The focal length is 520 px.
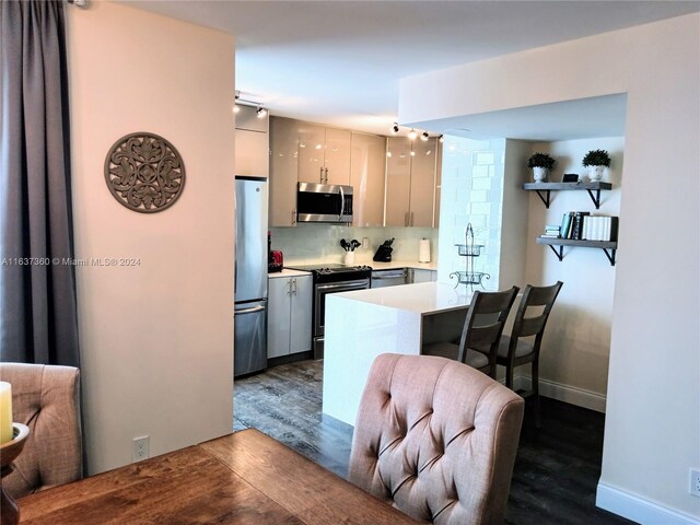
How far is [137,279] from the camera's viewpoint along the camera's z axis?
2.51 m

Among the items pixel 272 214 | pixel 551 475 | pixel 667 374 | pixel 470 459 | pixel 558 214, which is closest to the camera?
pixel 470 459

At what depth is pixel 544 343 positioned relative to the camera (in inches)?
166

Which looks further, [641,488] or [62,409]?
[641,488]

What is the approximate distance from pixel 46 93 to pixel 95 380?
4.18 ft

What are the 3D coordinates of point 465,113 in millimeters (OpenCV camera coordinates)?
(688, -891, 3109)

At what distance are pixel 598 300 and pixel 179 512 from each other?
11.5 feet

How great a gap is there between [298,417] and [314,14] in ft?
8.52

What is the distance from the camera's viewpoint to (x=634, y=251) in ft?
7.98

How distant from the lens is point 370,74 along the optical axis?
335cm

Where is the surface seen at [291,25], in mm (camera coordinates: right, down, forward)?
(-283, -1145, 2521)

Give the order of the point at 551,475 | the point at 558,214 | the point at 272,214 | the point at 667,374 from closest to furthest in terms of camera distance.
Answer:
the point at 667,374 < the point at 551,475 < the point at 558,214 < the point at 272,214

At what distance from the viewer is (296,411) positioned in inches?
149

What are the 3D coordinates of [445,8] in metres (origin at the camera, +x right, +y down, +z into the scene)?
(0.41, -1.10, 2.26)

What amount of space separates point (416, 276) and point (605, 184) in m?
2.61

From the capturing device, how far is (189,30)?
8.46ft

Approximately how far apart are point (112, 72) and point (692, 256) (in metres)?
2.70

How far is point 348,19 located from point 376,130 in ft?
10.4

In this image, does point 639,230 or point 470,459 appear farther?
point 639,230

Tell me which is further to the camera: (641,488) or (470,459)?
(641,488)

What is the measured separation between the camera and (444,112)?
3.22m

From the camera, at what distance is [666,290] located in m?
2.35

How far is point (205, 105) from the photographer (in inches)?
105
